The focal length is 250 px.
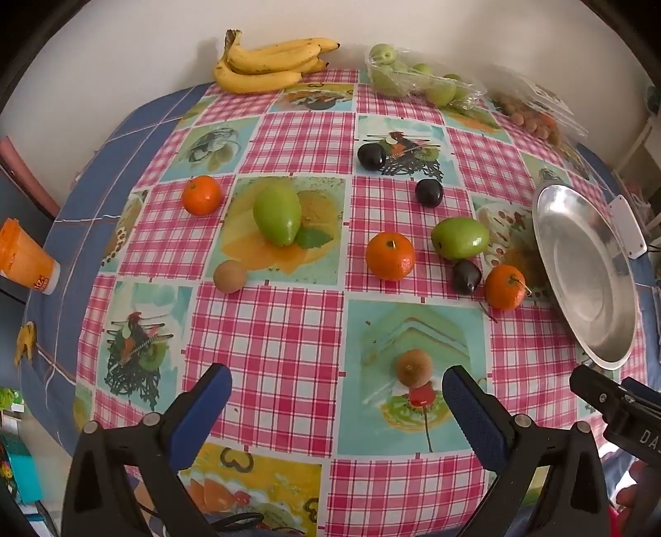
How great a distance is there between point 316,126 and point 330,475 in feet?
1.174

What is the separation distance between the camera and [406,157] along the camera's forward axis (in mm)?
250

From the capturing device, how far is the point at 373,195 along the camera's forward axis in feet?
0.750

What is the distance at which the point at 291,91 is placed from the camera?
1.026 ft

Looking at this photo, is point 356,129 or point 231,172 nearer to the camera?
point 231,172

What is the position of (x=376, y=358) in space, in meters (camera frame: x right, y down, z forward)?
(0.030, 0.049, 0.176)

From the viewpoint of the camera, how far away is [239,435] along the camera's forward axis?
0.155 metres

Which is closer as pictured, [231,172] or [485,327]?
[485,327]

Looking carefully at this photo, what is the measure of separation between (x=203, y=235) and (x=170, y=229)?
48 mm

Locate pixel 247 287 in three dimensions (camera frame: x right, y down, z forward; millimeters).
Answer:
(-70, -3, 197)

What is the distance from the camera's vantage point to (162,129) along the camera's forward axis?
302mm

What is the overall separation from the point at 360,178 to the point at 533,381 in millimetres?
255

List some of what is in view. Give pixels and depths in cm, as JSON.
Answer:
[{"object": "rounder green fruit", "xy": [459, 238], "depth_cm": 17.8}, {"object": "orange", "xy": [505, 287], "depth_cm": 16.6}, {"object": "small brown fruit", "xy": [229, 276], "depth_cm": 17.9}, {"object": "long green fruit", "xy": [278, 214], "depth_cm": 18.7}, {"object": "checked pink oilcloth", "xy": [268, 331], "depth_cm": 18.4}]

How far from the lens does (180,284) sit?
0.650ft

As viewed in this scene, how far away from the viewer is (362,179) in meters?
0.236

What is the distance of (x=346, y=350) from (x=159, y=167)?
338 mm

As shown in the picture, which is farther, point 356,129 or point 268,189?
point 356,129

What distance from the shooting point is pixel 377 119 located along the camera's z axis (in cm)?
27.3
